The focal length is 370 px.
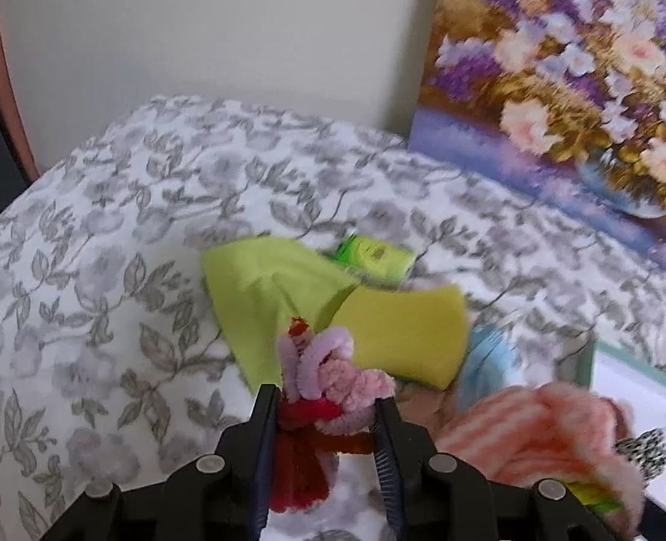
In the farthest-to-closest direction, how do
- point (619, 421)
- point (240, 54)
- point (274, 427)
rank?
point (240, 54) > point (619, 421) > point (274, 427)

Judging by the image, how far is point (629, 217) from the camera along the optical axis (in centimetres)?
39.7

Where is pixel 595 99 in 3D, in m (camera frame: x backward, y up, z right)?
(-0.340, 0.222, 0.329)

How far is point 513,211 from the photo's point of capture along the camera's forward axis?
0.432m

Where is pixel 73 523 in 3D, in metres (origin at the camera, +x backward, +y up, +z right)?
(-0.047, -0.050, -0.053)

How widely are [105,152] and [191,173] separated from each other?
0.190 metres

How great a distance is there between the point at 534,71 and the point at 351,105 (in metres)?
0.292

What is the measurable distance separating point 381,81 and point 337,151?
0.147m

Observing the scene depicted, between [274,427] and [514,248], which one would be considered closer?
[274,427]

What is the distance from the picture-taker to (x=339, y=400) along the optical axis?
0.102 metres

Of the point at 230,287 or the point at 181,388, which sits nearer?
the point at 181,388

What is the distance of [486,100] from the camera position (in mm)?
413

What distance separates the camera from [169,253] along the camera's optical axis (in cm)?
35.1

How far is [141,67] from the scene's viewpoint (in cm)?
63.1

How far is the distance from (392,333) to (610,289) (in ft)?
1.065

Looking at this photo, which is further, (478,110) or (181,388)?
(478,110)

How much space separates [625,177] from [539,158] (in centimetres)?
13.1

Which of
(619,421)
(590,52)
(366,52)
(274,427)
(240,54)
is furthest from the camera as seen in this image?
(240,54)

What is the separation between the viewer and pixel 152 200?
0.405m

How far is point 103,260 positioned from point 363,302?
277 millimetres

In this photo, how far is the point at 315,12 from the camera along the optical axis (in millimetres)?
461

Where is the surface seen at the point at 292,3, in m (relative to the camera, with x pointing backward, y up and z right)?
(-0.460, 0.417, -0.058)

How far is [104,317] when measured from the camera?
0.296 metres
